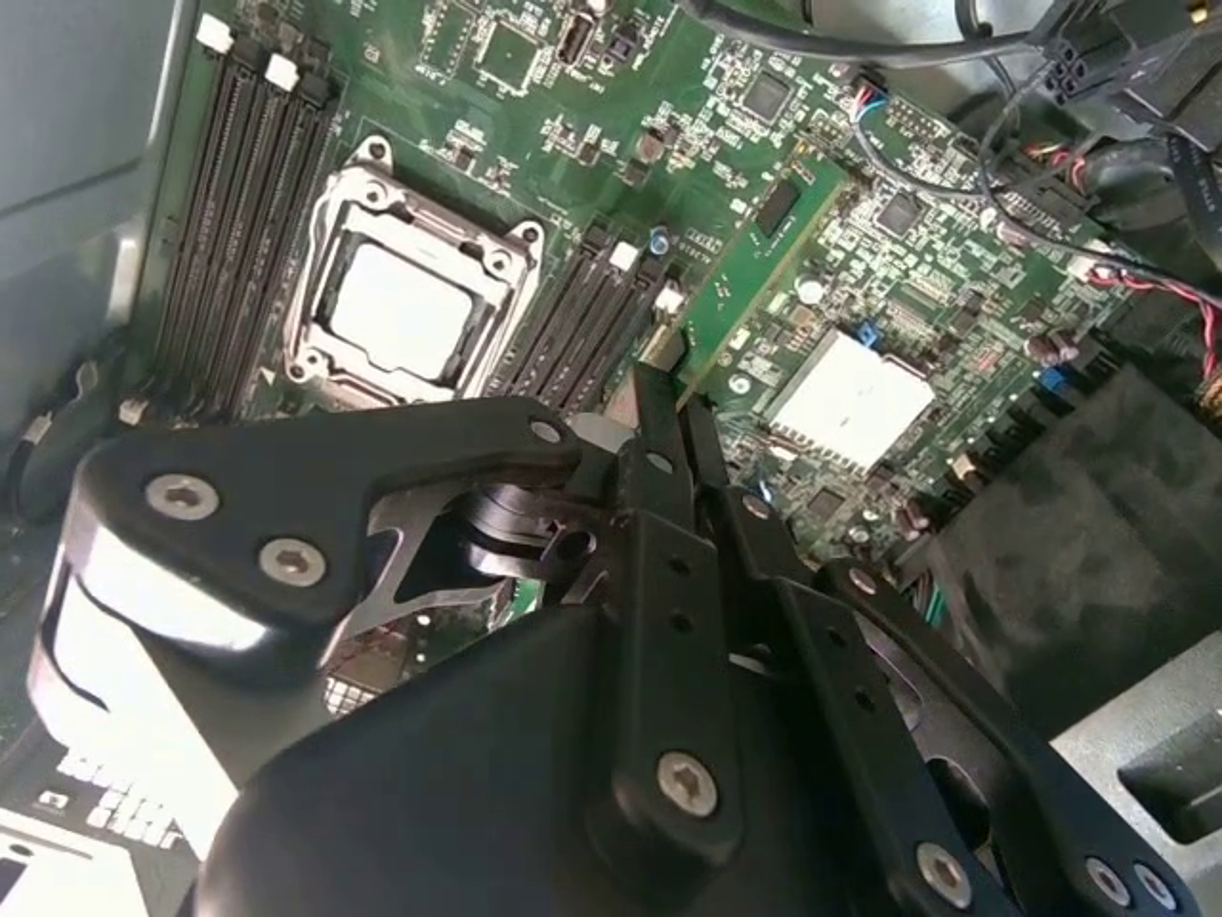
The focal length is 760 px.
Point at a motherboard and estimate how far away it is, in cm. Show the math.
Location: (440, 199)
Edge pixels: (168, 157), (1077, 353)
Size in pixels = √((1077 - 168)² + (353 - 157)²) = 930 px
Real size ≈ 31.5 cm
Distance = focal length × real size / size in pixels = 760 × 31.5 / 930 = 25.7 cm
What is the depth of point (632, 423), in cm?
14.6
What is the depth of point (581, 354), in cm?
27.8
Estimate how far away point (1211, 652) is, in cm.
18.2
